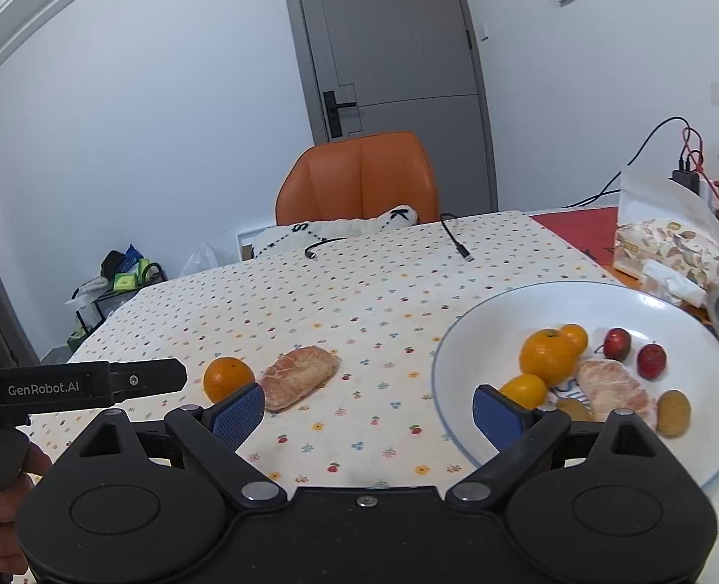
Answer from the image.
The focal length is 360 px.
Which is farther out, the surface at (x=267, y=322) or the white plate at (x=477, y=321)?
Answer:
The surface at (x=267, y=322)
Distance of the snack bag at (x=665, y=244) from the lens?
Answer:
0.26 m
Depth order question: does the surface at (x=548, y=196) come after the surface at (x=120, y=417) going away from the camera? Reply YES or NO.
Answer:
YES
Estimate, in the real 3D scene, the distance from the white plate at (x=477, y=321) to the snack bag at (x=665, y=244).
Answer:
0.24 m
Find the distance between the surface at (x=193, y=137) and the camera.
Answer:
1.56 m
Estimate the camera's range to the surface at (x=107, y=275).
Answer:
1.66 m
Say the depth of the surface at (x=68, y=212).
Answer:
1.63 m
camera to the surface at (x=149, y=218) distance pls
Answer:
1.71 m
